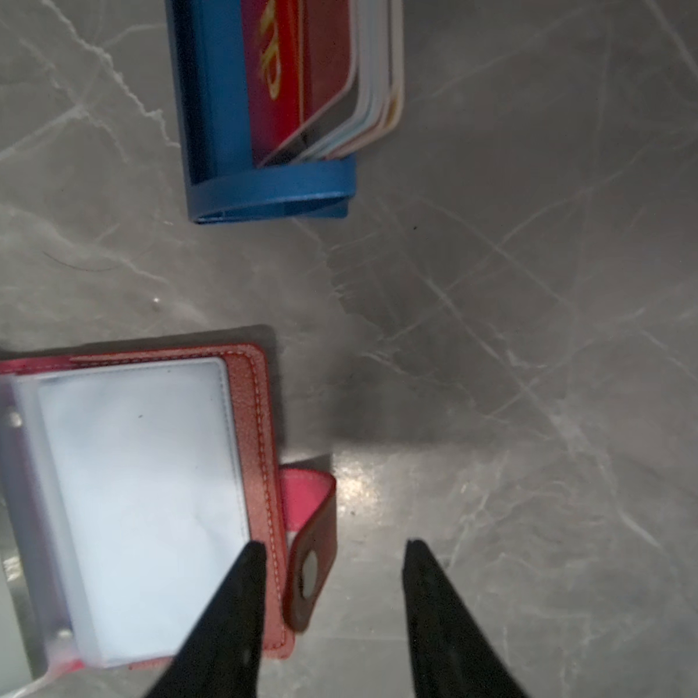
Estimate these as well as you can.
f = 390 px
With two side-by-side cameras at this spot, which would have the smaller pixel offset between views: the red VIP card at (294, 67) or the pale card at (141, 501)?
A: the pale card
B: the red VIP card
Answer: A
Pulled directly away from the camera, would the pale card at (141, 501) lead the way ahead of the red VIP card at (294, 67)?
A: yes
B: no
Answer: A
Which side of the pale card at (141, 501) would I tap, left or right as seen in the image, to move it farther from the red VIP card at (294, 67)?
A: right
B: left
Answer: A
If you push the pale card at (141, 501) sideways from its left side, as seen from the camera, does it move away from the gripper or toward the gripper?
A: toward the gripper
B: away from the gripper
Answer: A
